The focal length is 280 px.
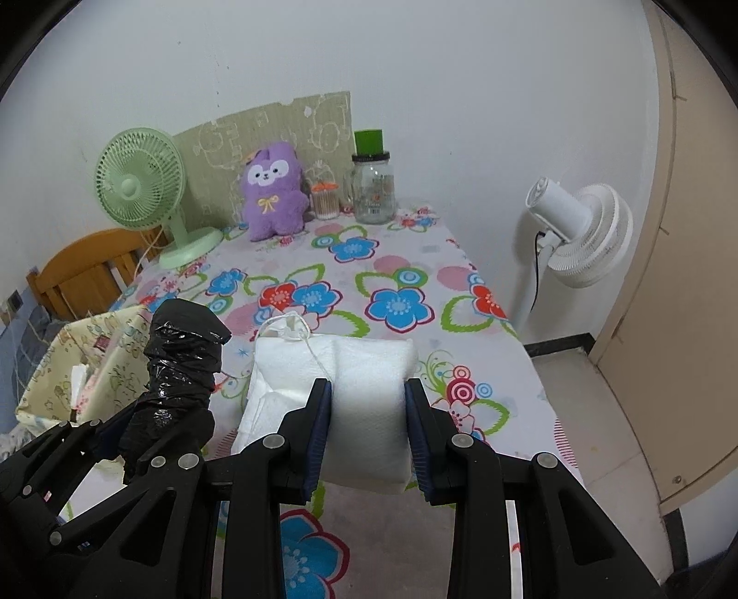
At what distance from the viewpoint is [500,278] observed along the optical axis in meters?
0.822

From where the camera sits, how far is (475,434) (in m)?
0.207

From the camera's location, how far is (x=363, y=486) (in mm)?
109

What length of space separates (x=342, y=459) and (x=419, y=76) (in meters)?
0.697

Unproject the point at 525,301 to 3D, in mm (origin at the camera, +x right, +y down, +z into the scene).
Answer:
(560, -51, 892)

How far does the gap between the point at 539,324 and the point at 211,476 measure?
46.36 inches

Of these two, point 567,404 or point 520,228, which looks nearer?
point 520,228

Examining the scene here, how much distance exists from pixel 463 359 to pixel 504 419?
77 mm

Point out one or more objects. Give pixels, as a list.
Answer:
- thin white string [313, 352]

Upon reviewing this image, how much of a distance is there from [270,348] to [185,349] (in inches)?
1.99

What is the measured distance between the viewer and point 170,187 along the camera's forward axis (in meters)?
0.394

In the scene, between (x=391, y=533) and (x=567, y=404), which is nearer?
(x=391, y=533)

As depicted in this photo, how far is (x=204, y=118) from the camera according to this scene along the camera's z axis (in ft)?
1.523

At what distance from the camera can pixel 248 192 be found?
51.3 centimetres

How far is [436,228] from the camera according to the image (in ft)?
1.671

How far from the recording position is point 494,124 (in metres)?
0.525

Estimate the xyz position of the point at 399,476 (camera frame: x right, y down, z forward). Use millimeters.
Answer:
(14, 67, 105)
